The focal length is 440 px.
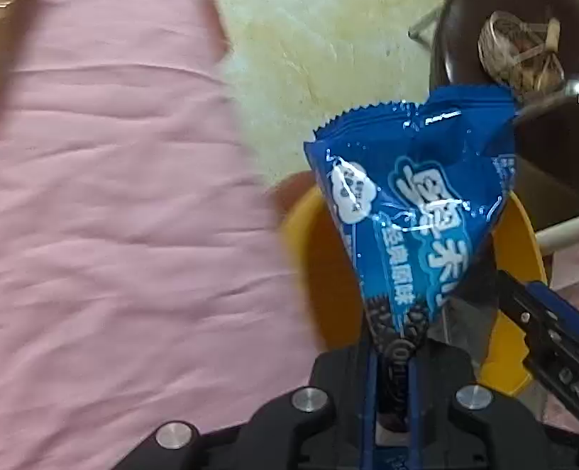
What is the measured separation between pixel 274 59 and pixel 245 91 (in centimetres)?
12.7

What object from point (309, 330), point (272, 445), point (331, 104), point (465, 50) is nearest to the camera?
point (272, 445)

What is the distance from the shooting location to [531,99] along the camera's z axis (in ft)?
1.844

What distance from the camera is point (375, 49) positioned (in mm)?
1138

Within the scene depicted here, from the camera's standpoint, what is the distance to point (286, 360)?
0.172 meters

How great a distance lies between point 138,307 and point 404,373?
0.360 ft

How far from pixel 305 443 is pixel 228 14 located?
116.7 cm

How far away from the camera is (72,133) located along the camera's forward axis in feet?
0.560

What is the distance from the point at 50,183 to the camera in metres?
0.164

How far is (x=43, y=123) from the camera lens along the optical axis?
0.168 meters

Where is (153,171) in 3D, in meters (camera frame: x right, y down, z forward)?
(-0.058, -0.025, 0.176)

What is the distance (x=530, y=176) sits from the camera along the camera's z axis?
46.11 inches

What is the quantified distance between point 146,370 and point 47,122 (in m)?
0.112

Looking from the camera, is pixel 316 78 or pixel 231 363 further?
pixel 316 78

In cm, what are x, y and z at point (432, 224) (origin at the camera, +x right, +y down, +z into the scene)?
(3.3, -0.2, 9.8)

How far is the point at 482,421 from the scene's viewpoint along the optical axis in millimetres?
68

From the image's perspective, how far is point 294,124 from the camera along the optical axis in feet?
3.379

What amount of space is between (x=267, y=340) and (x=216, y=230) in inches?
1.92

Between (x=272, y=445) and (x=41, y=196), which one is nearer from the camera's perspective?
(x=272, y=445)

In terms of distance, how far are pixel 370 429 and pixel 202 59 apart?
0.175 meters

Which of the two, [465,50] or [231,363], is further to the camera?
[465,50]

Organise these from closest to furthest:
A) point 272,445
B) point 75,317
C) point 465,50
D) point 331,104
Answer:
point 272,445 < point 75,317 < point 465,50 < point 331,104

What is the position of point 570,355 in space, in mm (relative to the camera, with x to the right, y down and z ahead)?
(93, 44, 123)
